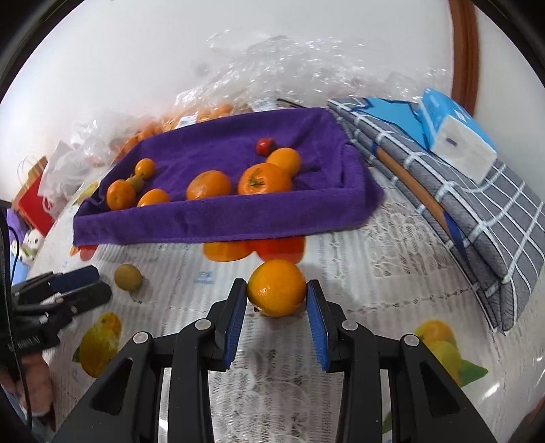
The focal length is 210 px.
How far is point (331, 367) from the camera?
0.064m

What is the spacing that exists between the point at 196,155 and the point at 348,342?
29.7 centimetres

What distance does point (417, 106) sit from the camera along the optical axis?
25.8 centimetres

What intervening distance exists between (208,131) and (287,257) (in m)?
0.253

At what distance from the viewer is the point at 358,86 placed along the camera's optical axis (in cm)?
30.2

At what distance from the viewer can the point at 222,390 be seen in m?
0.092

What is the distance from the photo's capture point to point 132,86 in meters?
0.347

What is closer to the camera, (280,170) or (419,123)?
(280,170)

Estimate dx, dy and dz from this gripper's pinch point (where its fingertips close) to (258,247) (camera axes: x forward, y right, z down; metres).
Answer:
(0.031, -0.014, -0.024)

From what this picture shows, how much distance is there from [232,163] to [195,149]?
0.340 feet

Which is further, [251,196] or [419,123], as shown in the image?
[419,123]

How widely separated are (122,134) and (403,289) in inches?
20.24

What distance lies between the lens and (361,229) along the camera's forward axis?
0.158 meters

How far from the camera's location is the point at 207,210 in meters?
0.149

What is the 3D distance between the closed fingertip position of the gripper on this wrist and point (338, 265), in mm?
46

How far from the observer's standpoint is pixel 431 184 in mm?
132

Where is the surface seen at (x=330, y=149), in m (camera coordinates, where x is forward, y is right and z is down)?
(0.207, 0.058, -0.088)

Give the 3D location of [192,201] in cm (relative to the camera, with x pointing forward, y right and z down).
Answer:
(14.8, -6.2, -2.3)

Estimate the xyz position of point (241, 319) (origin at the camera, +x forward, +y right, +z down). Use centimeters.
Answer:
(9.7, -1.7, 4.4)

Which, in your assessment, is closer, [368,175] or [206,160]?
[368,175]

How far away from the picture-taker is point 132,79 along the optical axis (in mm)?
332

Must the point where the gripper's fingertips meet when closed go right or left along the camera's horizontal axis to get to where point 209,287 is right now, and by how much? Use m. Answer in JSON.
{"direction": "left", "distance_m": 0.049}

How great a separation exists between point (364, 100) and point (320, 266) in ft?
0.841

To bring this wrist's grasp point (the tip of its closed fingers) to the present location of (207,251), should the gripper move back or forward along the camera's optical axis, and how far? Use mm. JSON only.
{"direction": "forward", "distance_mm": 35}

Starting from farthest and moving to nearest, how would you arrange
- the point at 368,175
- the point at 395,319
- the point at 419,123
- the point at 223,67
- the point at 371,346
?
the point at 223,67 > the point at 419,123 > the point at 368,175 > the point at 395,319 > the point at 371,346

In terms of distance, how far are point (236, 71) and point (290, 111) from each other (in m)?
0.198

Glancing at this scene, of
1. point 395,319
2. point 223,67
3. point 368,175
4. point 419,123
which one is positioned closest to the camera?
point 395,319
